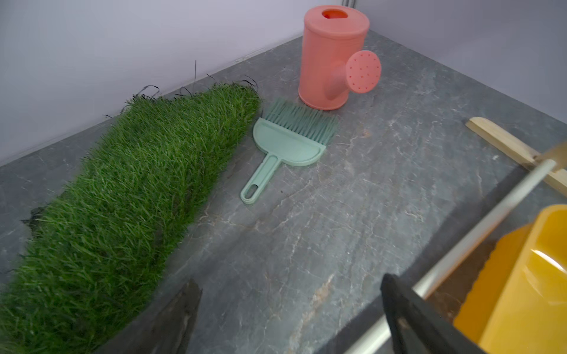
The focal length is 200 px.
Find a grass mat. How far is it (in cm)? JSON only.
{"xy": [122, 199], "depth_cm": 20.8}
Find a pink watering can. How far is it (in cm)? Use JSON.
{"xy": [335, 58], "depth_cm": 28.2}
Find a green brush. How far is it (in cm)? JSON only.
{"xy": [288, 141], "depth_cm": 31.1}
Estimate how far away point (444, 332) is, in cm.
6.2
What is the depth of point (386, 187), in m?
0.281
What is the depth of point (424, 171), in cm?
29.6
